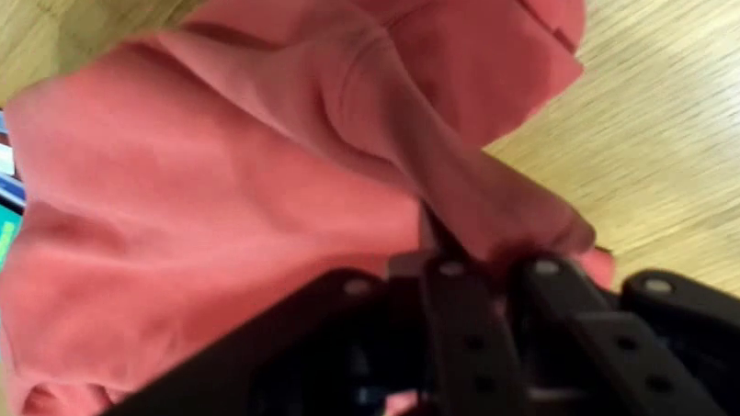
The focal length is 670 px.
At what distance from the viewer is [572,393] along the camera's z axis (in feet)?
0.332

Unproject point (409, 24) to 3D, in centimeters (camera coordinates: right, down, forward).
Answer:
(1.7, -7.8, 28.3)

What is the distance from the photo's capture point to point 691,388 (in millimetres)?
92

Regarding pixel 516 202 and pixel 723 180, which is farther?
pixel 723 180

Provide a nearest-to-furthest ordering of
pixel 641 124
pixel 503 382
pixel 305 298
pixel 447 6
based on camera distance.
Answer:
1. pixel 503 382
2. pixel 305 298
3. pixel 447 6
4. pixel 641 124

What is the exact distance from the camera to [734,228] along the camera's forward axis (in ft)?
1.266

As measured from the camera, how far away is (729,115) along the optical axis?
34.3 centimetres

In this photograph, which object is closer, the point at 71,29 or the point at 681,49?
the point at 681,49

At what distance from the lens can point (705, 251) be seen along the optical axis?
400mm

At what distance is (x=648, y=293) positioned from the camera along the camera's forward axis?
12.2 centimetres

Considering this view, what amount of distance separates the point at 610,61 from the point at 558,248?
22.7 centimetres

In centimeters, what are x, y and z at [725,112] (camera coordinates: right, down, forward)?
(17.6, -4.8, 34.2)

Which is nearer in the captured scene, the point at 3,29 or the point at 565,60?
the point at 565,60

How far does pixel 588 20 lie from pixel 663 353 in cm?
25.8

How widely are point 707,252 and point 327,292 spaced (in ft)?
1.137

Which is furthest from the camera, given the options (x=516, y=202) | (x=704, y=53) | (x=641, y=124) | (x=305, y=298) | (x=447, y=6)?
(x=641, y=124)

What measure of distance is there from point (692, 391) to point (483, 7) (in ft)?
0.752

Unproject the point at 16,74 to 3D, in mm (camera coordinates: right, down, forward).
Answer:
(-215, -81, 395)

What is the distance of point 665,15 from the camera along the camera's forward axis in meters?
0.316

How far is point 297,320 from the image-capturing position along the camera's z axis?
11.1 cm

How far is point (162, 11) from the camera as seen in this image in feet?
1.156

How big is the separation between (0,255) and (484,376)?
48.2 cm
